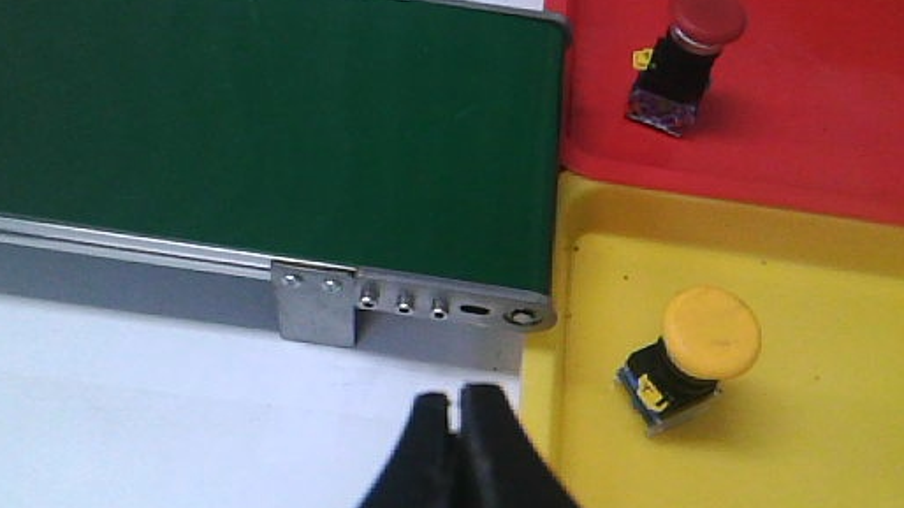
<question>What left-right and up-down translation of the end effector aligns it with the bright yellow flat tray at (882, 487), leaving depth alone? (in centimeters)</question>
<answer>18.2 right and 17.1 down</answer>
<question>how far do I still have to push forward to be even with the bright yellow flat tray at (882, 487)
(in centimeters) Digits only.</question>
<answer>21.8</answer>
